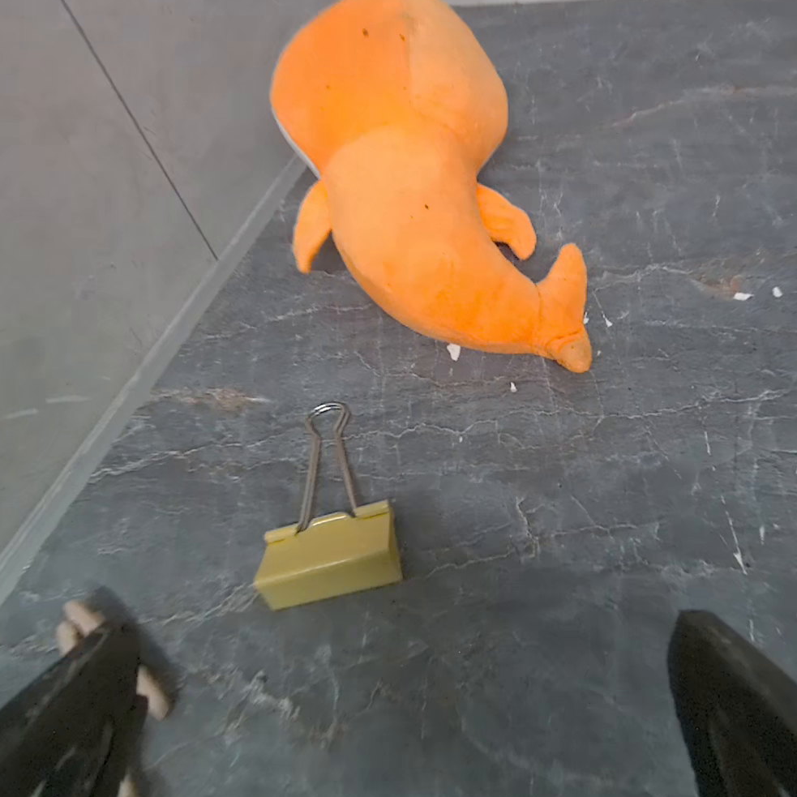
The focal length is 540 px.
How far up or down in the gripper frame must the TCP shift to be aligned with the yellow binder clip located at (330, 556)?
The gripper's vertical error to the yellow binder clip located at (330, 556), expressed in its own frame, is 6.4 cm down.

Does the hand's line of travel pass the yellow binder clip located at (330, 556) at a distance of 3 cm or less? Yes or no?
no

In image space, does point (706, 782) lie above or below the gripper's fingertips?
Point (706, 782) appears below the gripper's fingertips in the photo.

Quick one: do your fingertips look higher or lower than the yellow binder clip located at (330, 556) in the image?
In the image, the fingertips appear lower than the yellow binder clip located at (330, 556).

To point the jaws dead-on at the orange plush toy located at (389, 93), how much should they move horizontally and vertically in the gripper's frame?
0.8 cm to the left and 7.4 cm up, roughly.

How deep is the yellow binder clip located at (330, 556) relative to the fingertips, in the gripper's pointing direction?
8.3 cm from the fingertips.

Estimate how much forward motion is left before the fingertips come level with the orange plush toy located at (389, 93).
Estimated 21.4 cm.

